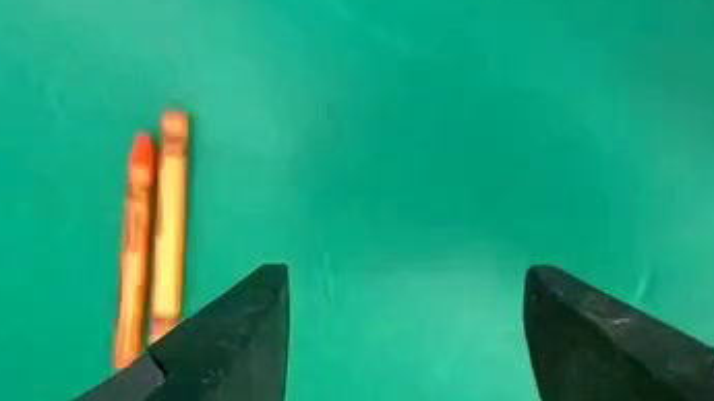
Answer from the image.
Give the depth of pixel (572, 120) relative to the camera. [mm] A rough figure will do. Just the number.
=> 201
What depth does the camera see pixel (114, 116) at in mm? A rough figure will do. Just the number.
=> 227
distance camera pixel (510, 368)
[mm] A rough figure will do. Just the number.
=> 213
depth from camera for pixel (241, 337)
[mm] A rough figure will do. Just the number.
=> 79
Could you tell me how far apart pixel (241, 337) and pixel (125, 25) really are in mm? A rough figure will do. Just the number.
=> 174
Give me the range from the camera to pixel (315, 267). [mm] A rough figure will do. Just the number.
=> 220
